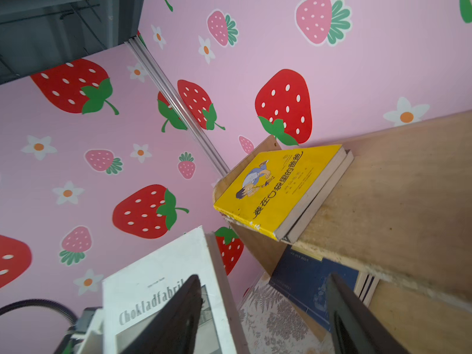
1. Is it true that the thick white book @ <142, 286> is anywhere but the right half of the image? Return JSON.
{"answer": "yes"}
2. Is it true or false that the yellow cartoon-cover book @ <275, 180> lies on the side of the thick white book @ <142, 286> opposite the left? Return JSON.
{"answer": "true"}
